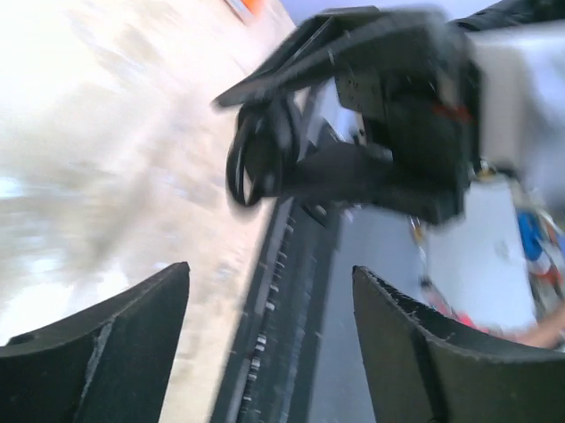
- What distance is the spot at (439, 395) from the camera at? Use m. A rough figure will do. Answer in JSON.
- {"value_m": 0.06}
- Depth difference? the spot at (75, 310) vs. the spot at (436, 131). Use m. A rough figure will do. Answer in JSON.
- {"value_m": 0.09}
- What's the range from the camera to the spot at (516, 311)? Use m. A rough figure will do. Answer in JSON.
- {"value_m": 2.12}
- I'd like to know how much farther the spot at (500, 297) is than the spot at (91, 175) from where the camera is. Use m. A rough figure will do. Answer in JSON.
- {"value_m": 1.93}
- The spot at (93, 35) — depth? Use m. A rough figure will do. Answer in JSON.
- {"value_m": 0.31}
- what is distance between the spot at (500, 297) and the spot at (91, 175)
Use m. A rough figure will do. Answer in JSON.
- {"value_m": 2.56}
